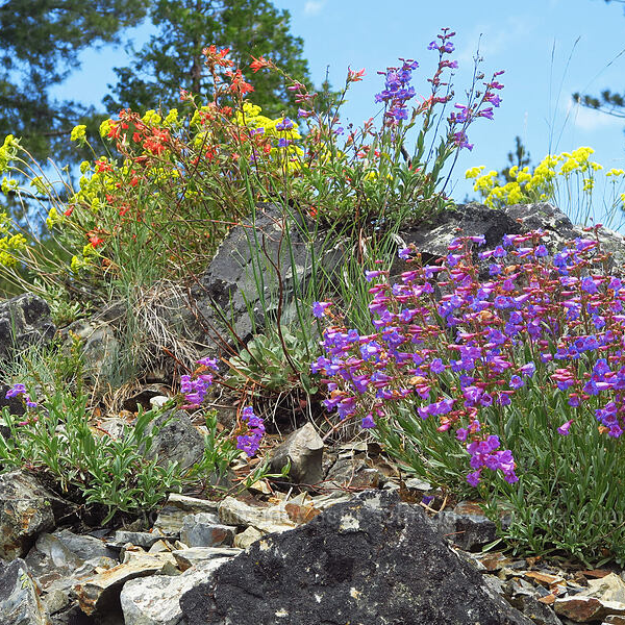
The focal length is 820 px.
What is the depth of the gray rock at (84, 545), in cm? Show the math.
Edges: (58, 538), (117, 553)
Actual span: about 26.6 cm
Span in the image = sqrt((117 - 58)^2 + (553 - 538)^2) = 61 px
Depth = focal length * actual span / span in the image = 820 * 26.6 / 61 = 357.6 cm
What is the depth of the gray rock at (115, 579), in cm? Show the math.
Edges: (81, 609), (170, 552)
Actual span: about 37.9 cm
Span in the image = sqrt((170 - 81)^2 + (609 - 552)^2) = 106 px
Depth = focal length * actual span / span in the image = 820 * 37.9 / 106 = 293.2 cm
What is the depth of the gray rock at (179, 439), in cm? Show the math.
Edges: (181, 410), (181, 468)
Actual span: about 28.9 cm
Span in the image = 468 - 410 = 58 px
Depth = focal length * actual span / span in the image = 820 * 28.9 / 58 = 408.6 cm
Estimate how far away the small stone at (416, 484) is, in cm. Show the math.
Edges: (404, 482), (432, 487)
Actual span: about 13.9 cm
Span in the image = sqrt((432 - 404)^2 + (487 - 482)^2) = 28 px
Depth = focal length * actual span / span in the image = 820 * 13.9 / 28 = 407.1 cm
